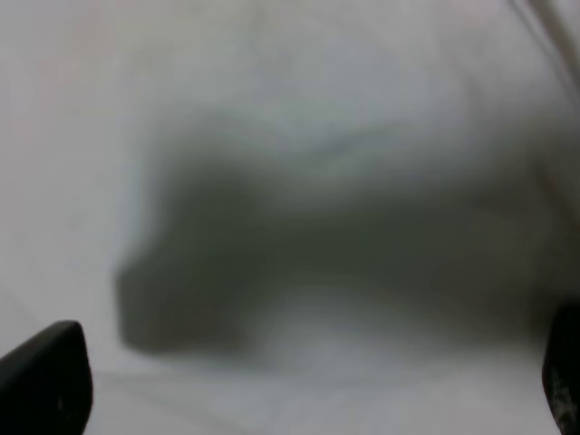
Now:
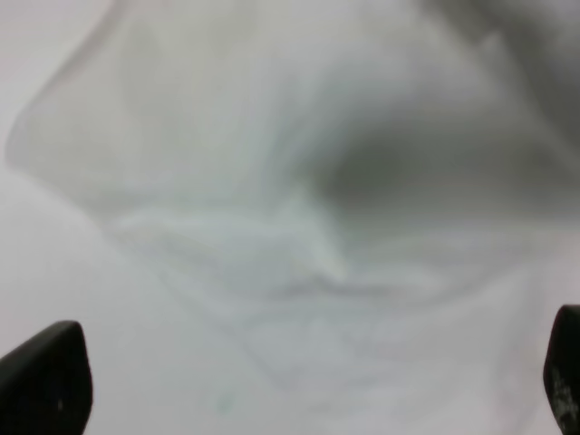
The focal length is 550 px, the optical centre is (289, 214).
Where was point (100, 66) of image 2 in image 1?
out of view
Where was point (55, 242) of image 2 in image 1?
out of view
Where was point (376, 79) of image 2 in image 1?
out of view
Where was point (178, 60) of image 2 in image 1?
out of view
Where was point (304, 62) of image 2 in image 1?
out of view
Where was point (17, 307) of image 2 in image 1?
out of view
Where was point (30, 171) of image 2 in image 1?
out of view
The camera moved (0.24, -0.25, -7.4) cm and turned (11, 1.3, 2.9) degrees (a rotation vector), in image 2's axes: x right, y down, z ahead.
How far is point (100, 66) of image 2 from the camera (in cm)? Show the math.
In image 1: out of view, so can't triangulate
Estimated depth ≈ 25.5 cm
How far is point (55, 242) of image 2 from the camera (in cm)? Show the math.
In image 1: out of view, so can't triangulate
Estimated depth ≈ 28.2 cm
